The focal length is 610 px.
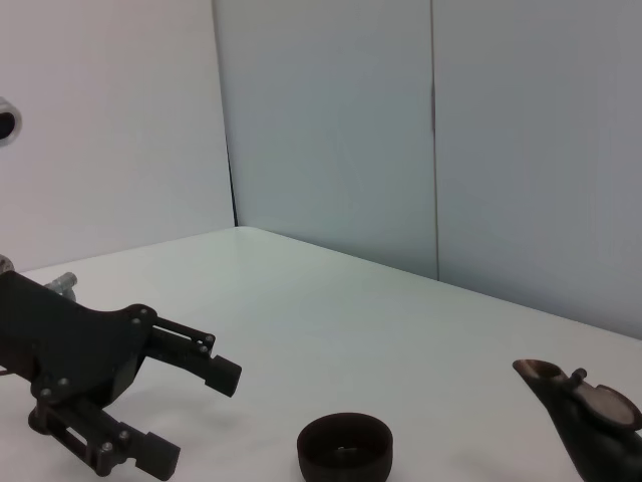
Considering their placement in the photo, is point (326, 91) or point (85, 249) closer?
point (326, 91)

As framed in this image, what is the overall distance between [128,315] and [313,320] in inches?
9.61

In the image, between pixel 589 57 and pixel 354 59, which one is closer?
pixel 589 57

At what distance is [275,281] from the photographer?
67.7 cm

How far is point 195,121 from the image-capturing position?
0.887 m

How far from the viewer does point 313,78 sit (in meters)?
0.751

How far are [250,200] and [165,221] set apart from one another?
0.426ft

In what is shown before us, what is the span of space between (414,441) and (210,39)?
0.692 meters

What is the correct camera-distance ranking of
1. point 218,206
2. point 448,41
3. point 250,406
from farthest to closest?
1. point 218,206
2. point 448,41
3. point 250,406

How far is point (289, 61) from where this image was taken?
0.778 metres

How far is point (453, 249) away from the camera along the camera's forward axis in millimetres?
652

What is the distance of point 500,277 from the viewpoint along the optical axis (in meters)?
0.614

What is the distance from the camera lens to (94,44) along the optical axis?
78.1 cm

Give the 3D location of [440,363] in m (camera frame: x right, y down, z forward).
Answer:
(0.086, 0.092, 0.464)

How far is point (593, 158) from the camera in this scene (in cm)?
50.9

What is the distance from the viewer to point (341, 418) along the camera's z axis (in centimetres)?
35.9

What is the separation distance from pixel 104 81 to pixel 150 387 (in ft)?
1.612

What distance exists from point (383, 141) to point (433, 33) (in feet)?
0.430

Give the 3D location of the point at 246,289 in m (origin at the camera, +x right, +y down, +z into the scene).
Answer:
(-0.088, 0.051, 0.657)

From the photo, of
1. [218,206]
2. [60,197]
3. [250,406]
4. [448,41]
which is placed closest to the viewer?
[250,406]

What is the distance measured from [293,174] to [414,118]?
0.232 m

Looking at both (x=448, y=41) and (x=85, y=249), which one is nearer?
(x=448, y=41)

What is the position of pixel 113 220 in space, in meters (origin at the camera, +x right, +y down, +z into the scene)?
(-0.293, -0.030, 0.836)
